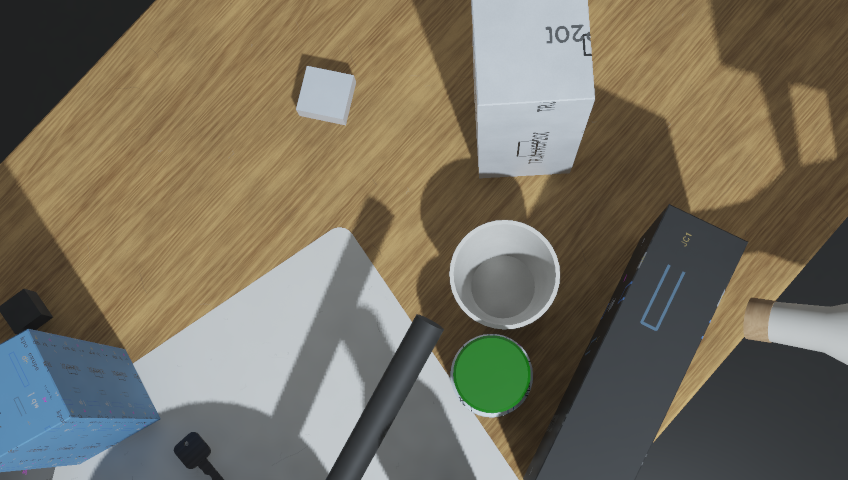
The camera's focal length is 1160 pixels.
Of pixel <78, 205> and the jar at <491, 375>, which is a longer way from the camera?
pixel <78, 205>
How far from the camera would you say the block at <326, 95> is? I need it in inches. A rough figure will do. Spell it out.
thirty-eight inches
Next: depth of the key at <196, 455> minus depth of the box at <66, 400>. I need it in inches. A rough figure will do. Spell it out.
seven inches
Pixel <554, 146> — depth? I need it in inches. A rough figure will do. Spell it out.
thirty-four inches
